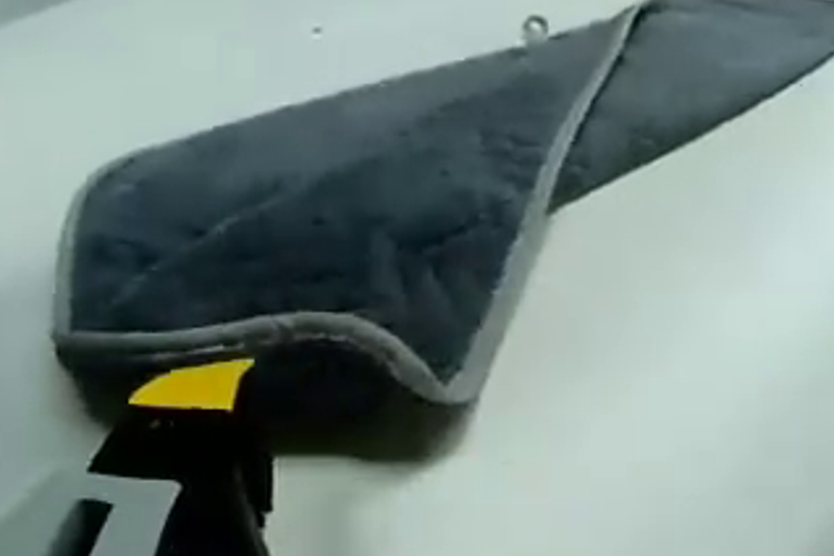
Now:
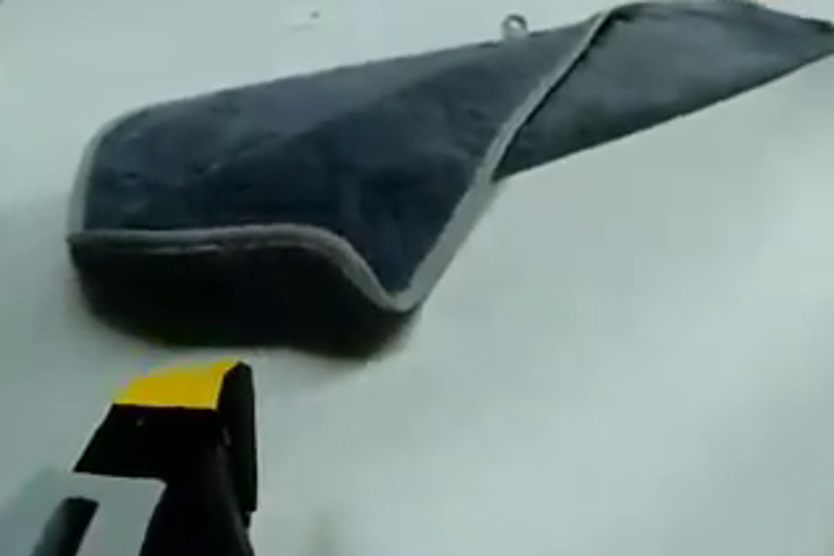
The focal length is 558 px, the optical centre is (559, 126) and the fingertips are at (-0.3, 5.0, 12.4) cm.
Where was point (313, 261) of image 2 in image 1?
[346, 354]
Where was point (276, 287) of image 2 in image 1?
[304, 382]
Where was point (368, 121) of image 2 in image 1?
[393, 156]
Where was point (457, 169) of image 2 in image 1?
[504, 209]
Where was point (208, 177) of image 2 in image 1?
[211, 241]
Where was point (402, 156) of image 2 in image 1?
[438, 197]
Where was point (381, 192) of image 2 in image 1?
[418, 248]
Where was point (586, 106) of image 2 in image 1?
[632, 118]
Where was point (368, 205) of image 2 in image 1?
[404, 266]
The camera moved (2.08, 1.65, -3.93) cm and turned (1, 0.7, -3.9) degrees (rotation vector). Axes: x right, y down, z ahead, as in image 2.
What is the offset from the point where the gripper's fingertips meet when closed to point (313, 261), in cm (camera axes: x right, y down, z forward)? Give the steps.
Match in image 1: (346, 354)
Lens distortion: too large to triangulate
Depth ≈ 18.7 cm
Right of the camera ≈ -9.1 cm
Down from the camera ≈ 5.0 cm
Offset = (right, down, depth) - fingertips = (-9.1, 5.0, 18.7) - (-0.3, 5.0, 12.4) = (-8.8, 0.0, 6.3) cm
Between the fingers? no
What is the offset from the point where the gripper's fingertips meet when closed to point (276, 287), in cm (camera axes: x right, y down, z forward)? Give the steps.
Match in image 1: (304, 382)
Lens distortion: too large to triangulate
Depth ≈ 18.9 cm
Right of the camera ≈ -10.9 cm
Down from the camera ≈ 6.2 cm
Offset = (right, down, depth) - fingertips = (-10.9, 6.2, 18.9) - (-0.3, 5.0, 12.4) = (-10.6, 1.2, 6.5) cm
Between the fingers? no
